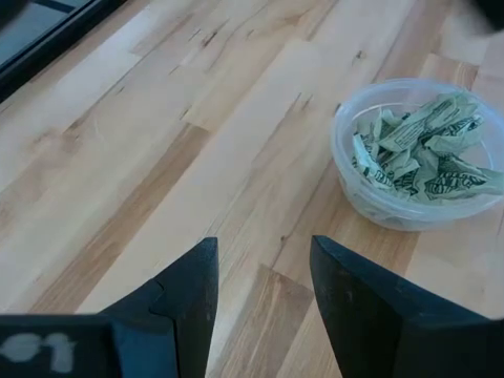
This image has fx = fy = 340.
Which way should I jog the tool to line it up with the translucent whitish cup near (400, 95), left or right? I'd say right.
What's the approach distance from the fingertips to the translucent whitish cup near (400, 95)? 14.6 cm ahead.
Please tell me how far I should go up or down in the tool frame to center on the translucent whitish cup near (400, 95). Move 3.9 cm up.
